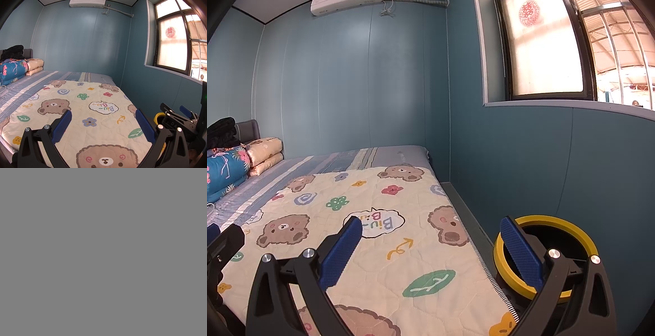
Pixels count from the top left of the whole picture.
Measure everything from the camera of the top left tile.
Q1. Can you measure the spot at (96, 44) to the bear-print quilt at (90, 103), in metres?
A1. 1.55 m

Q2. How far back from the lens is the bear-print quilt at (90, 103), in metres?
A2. 0.56 m

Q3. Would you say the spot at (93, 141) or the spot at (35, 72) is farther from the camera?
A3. the spot at (35, 72)

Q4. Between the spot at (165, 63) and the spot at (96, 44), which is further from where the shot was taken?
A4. the spot at (96, 44)

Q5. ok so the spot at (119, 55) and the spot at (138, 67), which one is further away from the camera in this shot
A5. the spot at (119, 55)

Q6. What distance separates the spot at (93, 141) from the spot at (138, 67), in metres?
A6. 1.28 m

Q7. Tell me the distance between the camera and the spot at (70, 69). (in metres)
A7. 1.77 m

